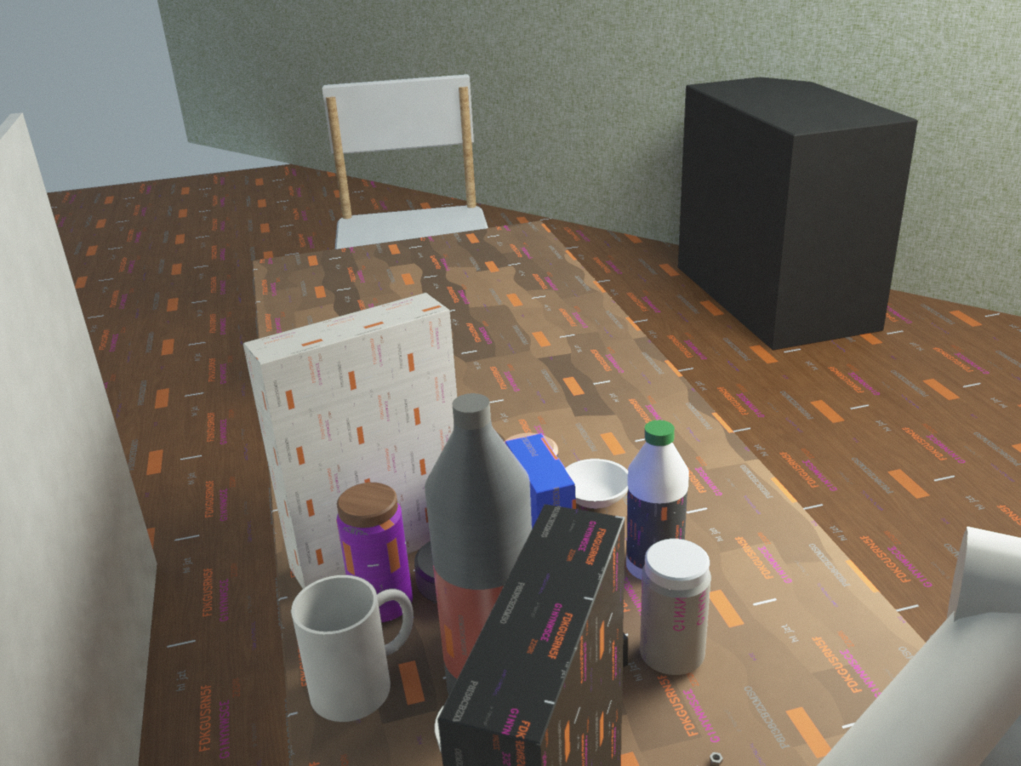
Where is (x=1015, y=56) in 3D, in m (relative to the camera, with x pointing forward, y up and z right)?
(2.782, 0.967, 1.497)

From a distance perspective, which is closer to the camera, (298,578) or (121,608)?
(298,578)

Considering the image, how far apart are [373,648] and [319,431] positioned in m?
0.224

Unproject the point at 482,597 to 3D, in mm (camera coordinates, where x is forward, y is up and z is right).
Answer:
(790, -181, -23)

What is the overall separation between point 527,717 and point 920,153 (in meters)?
3.032

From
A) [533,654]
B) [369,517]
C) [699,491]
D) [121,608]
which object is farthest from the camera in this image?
[121,608]

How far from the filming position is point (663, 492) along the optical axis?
0.952 metres

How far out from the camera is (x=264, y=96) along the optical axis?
496.7 cm

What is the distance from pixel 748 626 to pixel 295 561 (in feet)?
1.577

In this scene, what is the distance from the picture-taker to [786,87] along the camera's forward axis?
3124 millimetres

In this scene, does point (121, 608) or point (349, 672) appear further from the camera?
point (121, 608)

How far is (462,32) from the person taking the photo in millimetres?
3994

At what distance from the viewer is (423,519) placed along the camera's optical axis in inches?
41.80

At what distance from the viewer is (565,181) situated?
3988 millimetres

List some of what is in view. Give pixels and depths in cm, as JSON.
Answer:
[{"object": "bowl", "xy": [598, 483], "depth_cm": 116.6}, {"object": "box", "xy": [353, 420], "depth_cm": 95.8}]

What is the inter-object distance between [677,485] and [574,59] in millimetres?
3085

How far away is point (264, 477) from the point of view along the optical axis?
8.113ft

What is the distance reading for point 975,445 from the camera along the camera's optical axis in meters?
2.446
